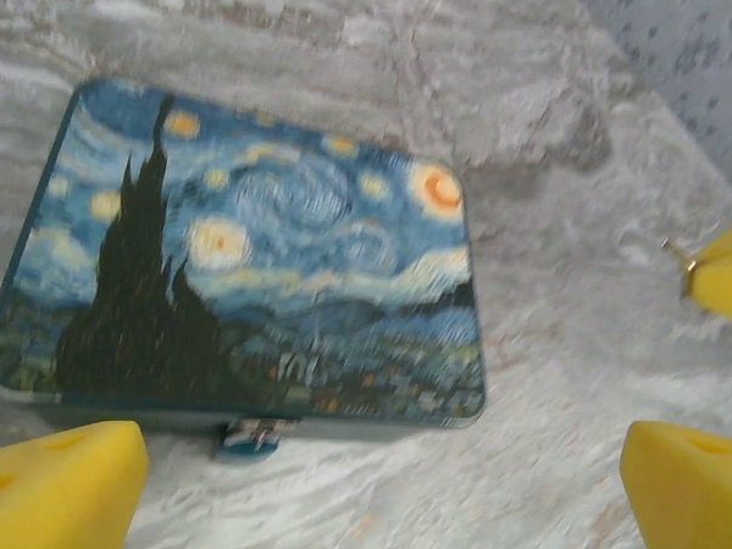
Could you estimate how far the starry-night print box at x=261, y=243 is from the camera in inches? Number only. 7.3
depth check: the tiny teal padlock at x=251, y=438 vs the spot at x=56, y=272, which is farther tiny teal padlock at x=251, y=438
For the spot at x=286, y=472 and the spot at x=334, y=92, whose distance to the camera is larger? spot at x=334, y=92
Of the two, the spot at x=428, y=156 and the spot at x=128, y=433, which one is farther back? spot at x=428, y=156
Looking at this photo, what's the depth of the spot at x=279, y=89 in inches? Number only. 12.8
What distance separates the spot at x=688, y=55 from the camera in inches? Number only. 22.2
